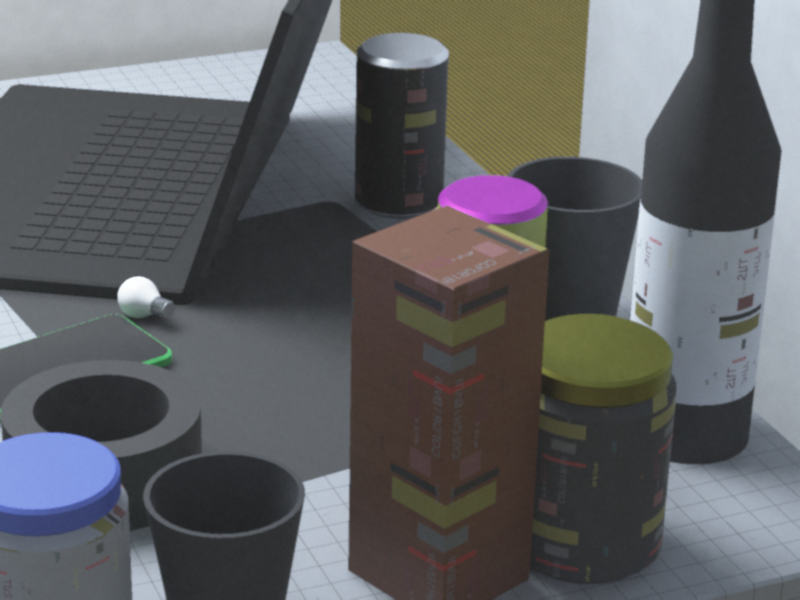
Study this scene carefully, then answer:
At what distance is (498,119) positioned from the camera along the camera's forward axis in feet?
13.300

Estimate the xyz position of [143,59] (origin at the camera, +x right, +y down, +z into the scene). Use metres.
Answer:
(-0.225, -0.211, 1.814)

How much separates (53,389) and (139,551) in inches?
4.71

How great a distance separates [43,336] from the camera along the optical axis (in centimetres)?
131.7

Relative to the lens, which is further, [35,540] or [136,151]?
[136,151]

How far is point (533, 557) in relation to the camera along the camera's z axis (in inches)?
43.26

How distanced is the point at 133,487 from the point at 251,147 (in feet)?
1.039

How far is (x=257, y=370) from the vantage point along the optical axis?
1.301 metres

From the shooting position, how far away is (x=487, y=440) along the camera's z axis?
103.3 centimetres

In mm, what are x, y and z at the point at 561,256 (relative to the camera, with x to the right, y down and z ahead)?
(101, -27, 1297)

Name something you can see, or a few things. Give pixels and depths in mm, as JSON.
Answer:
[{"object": "box", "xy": [444, 406], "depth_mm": 1004}, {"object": "cup", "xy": [585, 235], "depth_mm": 1287}]

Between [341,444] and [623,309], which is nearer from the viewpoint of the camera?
[341,444]

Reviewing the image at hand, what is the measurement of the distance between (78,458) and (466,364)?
19.3 cm

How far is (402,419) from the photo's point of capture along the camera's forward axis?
40.61 inches

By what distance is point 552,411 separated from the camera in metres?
1.055

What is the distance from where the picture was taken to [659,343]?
1.083 metres

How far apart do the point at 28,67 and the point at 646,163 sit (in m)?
0.776

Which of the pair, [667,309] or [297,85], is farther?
[297,85]
